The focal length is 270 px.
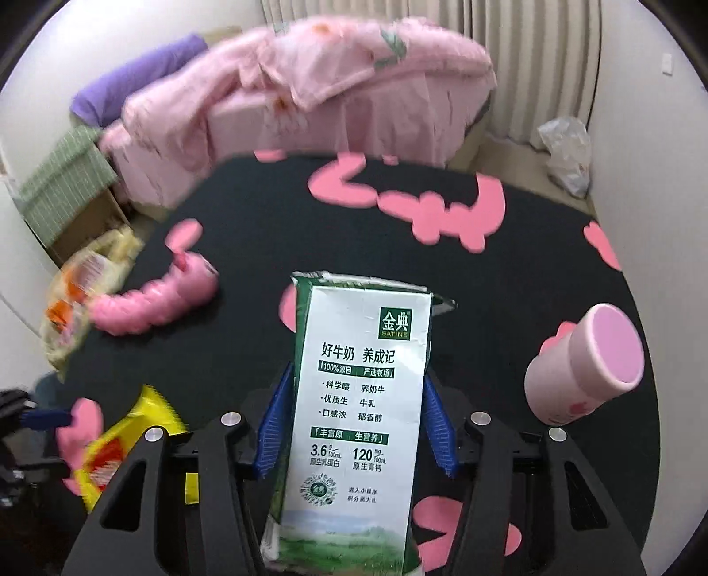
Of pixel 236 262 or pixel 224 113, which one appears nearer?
pixel 236 262

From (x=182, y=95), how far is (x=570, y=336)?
71.7 centimetres

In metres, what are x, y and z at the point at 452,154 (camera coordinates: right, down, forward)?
(0.253, -0.370, 0.608)

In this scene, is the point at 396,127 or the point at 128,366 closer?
the point at 128,366

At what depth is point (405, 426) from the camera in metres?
0.09

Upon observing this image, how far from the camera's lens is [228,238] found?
0.727 feet

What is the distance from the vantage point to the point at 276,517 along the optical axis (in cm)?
7.4

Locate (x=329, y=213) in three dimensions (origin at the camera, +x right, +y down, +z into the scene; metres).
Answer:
(-0.023, -0.074, 0.233)

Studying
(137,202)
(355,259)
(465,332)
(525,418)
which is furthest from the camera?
(137,202)

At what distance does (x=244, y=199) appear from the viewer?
0.843 ft

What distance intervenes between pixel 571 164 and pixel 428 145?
1289mm

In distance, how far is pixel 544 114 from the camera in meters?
1.19

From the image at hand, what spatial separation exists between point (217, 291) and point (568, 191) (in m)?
1.66

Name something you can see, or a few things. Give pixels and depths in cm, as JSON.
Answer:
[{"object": "pink cup", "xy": [583, 363], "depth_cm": 8.9}]

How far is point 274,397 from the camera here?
0.295ft

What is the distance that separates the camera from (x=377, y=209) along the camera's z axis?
23.4 cm

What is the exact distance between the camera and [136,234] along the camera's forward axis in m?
1.20

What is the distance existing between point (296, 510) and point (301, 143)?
0.44m
